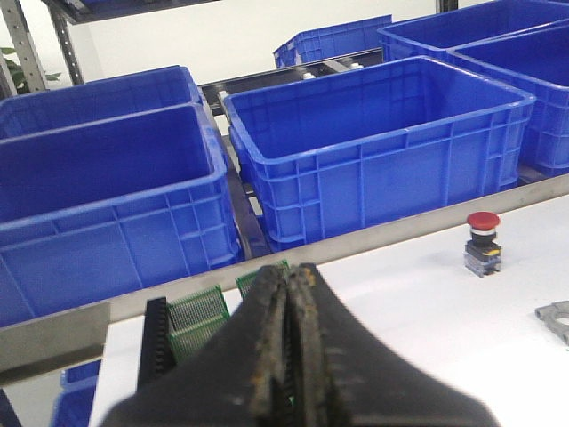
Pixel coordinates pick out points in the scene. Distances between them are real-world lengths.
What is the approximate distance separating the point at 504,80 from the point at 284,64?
156.2cm

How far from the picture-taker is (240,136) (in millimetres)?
651

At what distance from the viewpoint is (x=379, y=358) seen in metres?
0.071

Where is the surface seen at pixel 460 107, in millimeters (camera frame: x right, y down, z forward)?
(320, -158, 799)

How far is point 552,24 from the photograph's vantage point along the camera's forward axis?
0.956 m

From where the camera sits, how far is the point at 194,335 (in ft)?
1.385

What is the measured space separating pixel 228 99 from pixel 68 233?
0.385m

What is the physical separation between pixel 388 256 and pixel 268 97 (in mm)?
384

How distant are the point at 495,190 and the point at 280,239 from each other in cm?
35.7

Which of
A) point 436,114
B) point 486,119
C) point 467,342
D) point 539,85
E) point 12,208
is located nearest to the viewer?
point 467,342

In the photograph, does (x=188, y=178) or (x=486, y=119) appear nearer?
(x=486, y=119)

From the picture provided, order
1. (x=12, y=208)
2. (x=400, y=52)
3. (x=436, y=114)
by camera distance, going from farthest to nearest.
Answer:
(x=400, y=52) > (x=436, y=114) > (x=12, y=208)

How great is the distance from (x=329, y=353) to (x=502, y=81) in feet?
2.633

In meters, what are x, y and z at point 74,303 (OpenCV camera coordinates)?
(-0.285, 0.148, 0.593)

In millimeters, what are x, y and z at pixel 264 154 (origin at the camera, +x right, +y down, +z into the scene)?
(-42, -80, 878)

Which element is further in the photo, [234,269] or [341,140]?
[341,140]

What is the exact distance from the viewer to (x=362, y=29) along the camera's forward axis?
178.4 centimetres

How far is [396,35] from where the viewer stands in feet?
3.855

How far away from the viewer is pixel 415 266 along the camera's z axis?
609mm

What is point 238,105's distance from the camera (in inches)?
32.50

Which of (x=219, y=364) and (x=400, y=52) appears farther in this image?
(x=400, y=52)

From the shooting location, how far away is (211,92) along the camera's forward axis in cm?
142.2

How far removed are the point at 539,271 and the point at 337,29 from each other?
4.776 feet
